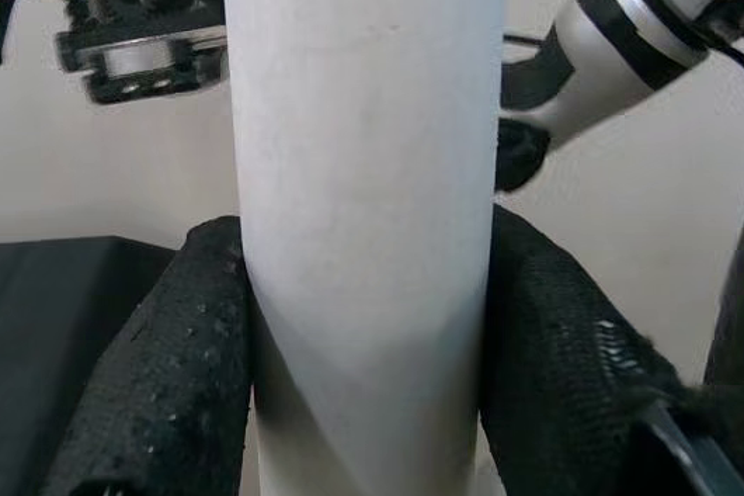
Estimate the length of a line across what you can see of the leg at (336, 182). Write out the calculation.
Real size ~ 3.1 cm
Edges: (239, 182), (493, 182)
Size in pixels = 493 - 239 = 254 px
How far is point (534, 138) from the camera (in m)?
0.313
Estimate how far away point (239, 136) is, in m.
0.071
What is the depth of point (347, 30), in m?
0.060
